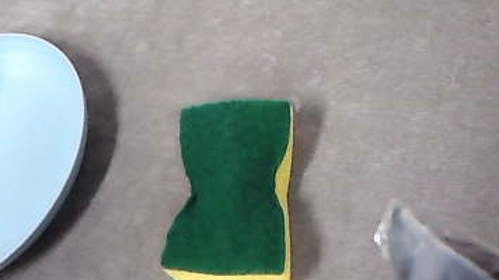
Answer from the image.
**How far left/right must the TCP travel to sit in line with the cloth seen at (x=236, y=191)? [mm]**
Roughly 30 mm to the right.

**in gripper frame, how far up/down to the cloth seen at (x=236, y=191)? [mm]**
The gripper should go 97 mm down.

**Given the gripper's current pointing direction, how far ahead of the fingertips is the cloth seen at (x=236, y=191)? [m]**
The cloth seen at (x=236, y=191) is 0.181 m ahead.

